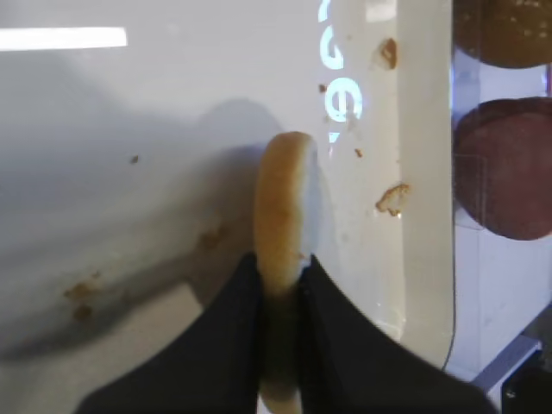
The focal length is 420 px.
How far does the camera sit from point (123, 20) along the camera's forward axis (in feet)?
0.413

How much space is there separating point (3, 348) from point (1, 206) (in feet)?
0.127

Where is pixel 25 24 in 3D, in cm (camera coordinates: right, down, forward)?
(-6.6, -4.3, 11.1)

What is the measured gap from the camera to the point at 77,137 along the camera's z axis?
0.399 feet

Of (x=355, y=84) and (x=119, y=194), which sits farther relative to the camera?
(x=355, y=84)

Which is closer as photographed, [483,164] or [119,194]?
[119,194]

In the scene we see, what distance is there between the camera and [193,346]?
0.072 m

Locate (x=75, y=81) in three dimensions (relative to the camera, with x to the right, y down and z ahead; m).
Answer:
(-0.057, -0.030, 0.120)

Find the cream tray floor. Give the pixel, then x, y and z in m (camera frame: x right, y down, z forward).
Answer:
(128,130), at (-0.045, -0.017, 0.130)

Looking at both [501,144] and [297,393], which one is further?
[501,144]

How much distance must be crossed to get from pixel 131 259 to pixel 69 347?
0.099 feet

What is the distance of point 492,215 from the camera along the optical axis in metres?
0.217

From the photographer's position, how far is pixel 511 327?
378 mm

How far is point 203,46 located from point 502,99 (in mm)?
156

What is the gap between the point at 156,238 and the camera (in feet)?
0.458

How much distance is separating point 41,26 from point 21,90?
0.018m

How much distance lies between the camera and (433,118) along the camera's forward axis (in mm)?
205

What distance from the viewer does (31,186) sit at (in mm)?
116
